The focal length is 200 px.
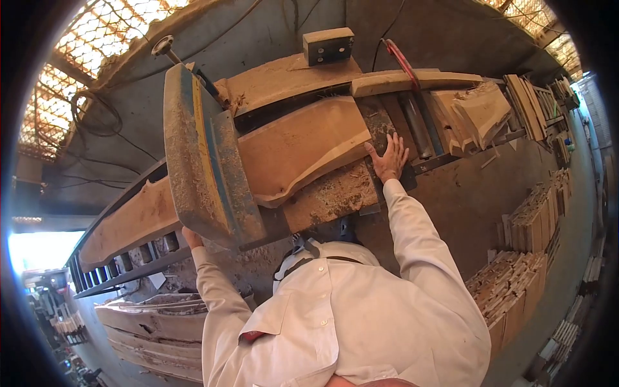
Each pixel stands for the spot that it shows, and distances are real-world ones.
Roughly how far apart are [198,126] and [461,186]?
85.77 inches

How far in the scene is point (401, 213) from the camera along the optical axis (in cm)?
47.8

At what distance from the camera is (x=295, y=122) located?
0.598 meters

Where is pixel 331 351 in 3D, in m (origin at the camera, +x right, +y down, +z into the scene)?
(0.019, 0.174, 0.183)

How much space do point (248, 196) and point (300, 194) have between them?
200 millimetres

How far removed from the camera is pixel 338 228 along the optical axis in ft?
5.207

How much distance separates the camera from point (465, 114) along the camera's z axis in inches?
20.71

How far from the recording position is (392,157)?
1.924 ft

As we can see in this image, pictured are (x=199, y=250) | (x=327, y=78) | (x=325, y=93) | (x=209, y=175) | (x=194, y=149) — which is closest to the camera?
(x=194, y=149)

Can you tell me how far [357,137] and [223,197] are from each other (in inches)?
17.20

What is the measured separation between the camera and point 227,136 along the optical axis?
476 millimetres

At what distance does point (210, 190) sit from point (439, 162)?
78.1 cm

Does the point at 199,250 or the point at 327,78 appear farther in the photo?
the point at 327,78

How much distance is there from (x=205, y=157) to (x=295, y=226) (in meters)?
0.348

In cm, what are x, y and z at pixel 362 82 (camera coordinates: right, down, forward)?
(15.7, -39.9, 55.2)

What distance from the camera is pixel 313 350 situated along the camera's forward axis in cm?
19.5

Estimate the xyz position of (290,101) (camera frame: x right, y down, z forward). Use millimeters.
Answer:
(-257, -1075, 1873)

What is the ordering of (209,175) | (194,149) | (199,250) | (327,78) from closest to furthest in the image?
(194,149), (209,175), (199,250), (327,78)

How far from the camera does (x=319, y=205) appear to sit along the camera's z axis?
63.9 cm

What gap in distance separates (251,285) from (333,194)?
1.295 metres

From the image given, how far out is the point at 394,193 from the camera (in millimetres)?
529

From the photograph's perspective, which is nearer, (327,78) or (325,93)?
(325,93)
